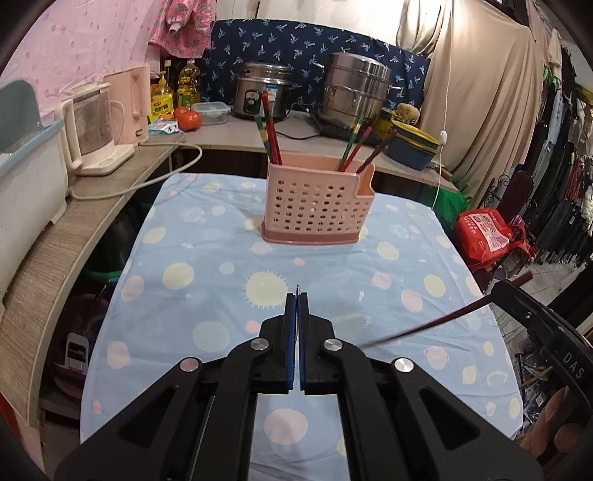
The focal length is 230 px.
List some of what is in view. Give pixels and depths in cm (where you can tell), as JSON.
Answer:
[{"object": "dark red chopstick", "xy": [431, 324]}, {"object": "counter", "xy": [133, 168], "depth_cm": 41.6}]

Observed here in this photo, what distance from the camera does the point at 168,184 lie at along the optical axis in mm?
474

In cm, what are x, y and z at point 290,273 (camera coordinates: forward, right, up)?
(35.8, -1.0, -5.3)

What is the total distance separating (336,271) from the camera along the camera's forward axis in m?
0.375

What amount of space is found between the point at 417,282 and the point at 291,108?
1131 millimetres

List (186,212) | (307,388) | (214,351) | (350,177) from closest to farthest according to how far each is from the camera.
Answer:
(307,388) → (214,351) → (350,177) → (186,212)

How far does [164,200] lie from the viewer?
438 mm

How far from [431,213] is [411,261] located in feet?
0.947

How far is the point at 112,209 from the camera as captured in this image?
0.307 metres

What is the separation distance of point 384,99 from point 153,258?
3.178ft

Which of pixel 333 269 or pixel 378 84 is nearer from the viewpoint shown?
pixel 333 269

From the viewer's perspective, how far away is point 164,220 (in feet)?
1.303

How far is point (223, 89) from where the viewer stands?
1006 mm

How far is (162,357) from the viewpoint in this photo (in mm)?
219

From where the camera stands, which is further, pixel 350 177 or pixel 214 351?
pixel 350 177

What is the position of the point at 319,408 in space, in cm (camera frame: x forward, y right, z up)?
(21.1, 2.6, -19.6)

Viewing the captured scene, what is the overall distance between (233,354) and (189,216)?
40.7 cm

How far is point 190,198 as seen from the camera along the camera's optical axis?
1.516ft
